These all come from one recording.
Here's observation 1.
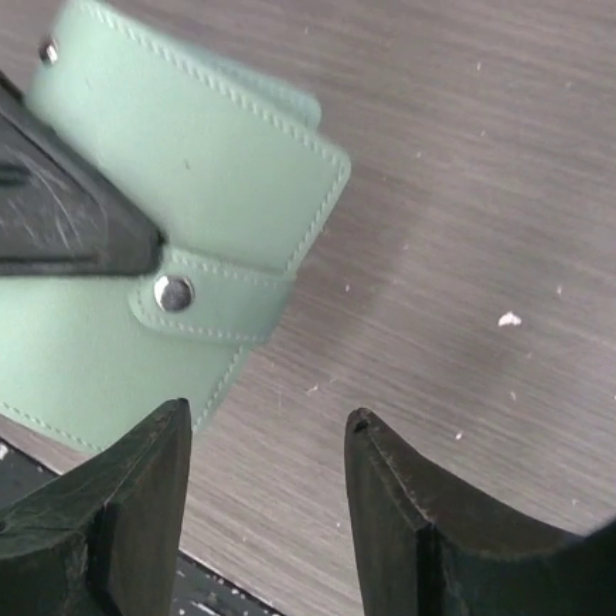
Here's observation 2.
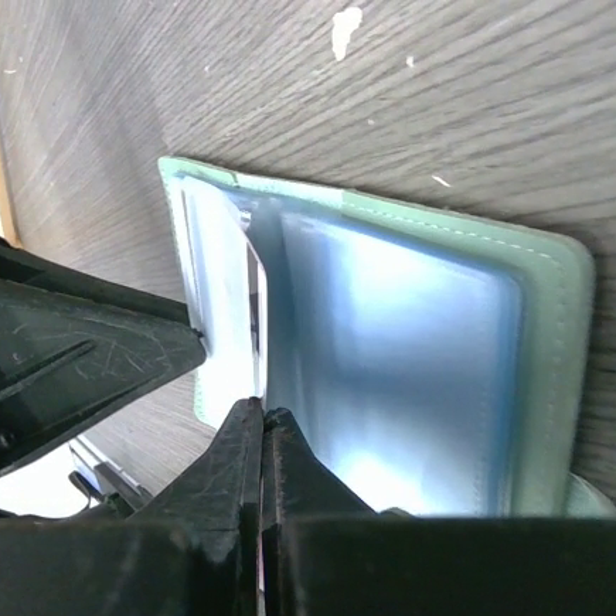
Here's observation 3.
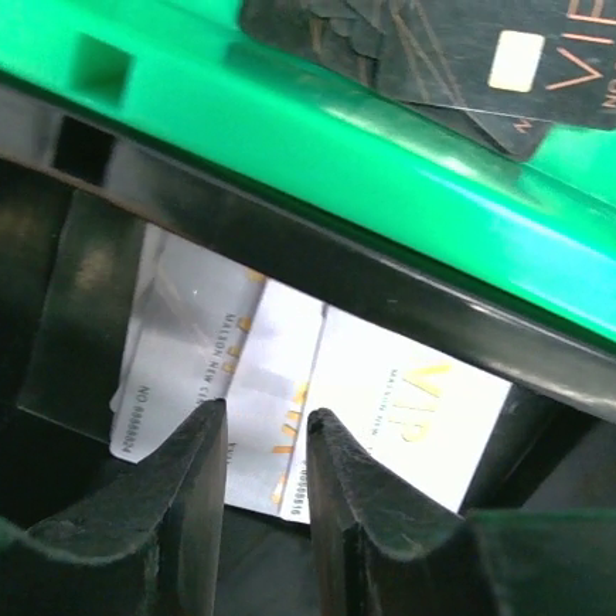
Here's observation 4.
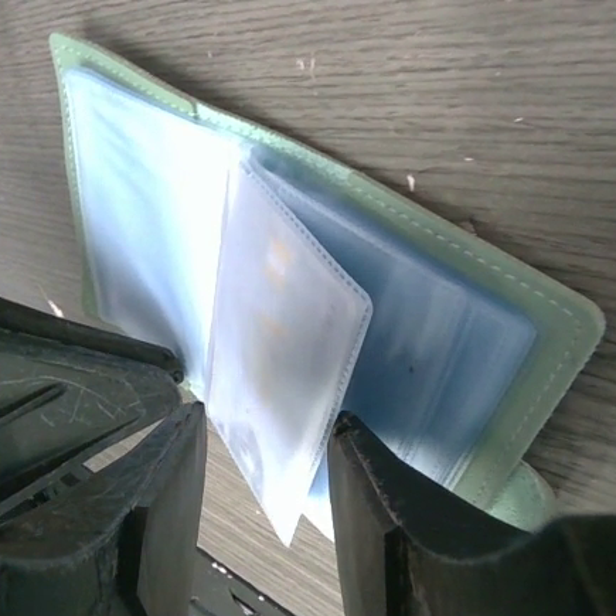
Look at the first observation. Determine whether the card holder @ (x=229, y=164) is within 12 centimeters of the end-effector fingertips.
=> yes
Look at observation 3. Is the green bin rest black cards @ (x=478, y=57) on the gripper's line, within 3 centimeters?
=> no
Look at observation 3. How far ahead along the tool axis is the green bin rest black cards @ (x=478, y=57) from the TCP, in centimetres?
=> Estimated 4.7 centimeters.
